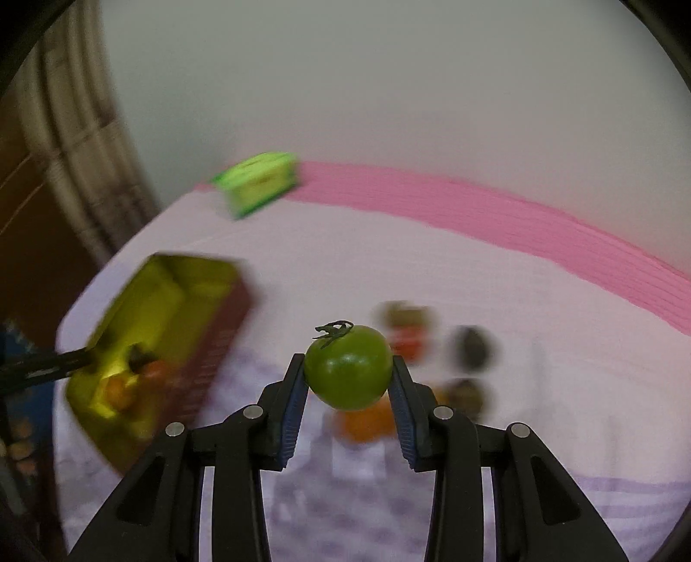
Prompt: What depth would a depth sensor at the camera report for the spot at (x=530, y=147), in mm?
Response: 293 mm

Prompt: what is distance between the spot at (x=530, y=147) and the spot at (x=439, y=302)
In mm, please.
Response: 307 mm

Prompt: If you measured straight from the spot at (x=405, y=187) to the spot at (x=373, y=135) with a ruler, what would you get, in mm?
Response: 121 mm

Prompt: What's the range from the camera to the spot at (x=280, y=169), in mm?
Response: 398 mm

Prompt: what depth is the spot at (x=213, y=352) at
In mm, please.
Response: 207 mm

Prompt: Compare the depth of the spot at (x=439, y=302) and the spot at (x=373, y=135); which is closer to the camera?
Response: The spot at (x=439, y=302)

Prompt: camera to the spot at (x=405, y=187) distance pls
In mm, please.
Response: 399 mm

